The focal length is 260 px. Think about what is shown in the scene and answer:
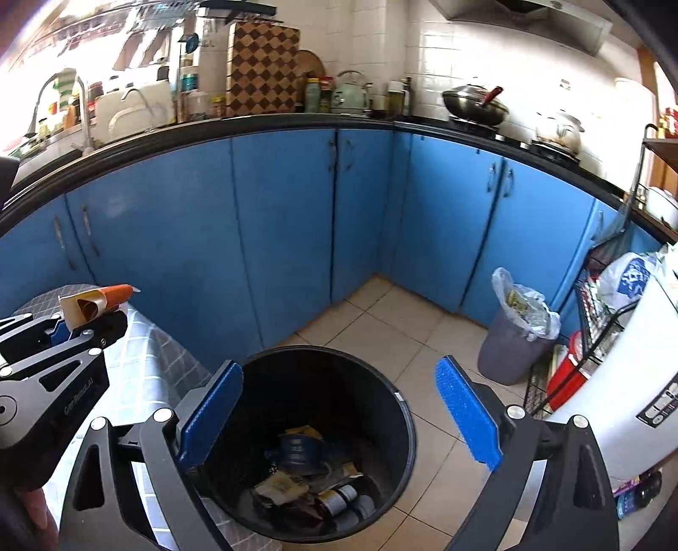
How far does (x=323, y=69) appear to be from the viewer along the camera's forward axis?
1.036 m

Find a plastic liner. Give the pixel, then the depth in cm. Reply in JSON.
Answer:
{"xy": [519, 335], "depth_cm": 69.0}

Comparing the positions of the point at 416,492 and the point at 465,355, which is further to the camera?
the point at 465,355

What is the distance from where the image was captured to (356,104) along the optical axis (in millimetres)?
997

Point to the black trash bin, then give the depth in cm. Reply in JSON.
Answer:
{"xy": [398, 403], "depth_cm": 24.8}

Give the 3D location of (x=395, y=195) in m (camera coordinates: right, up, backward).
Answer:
(0.244, 0.401, -1.053)

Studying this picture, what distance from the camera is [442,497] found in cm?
52.3

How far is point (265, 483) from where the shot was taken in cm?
30.3

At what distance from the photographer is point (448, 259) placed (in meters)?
1.024

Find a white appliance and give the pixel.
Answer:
(636, 382)

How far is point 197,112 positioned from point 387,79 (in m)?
0.979

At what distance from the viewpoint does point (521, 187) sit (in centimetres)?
69.3

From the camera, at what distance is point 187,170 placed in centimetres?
42.6

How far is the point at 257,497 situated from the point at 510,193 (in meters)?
1.072

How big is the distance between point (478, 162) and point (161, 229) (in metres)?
0.970

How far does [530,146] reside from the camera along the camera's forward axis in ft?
2.527

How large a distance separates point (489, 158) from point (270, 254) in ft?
2.626

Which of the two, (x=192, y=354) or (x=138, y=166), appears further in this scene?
(x=192, y=354)

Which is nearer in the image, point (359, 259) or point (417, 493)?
point (417, 493)

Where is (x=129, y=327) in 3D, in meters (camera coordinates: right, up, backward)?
(-0.221, -0.041, -0.208)

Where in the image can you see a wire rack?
[593, 331]
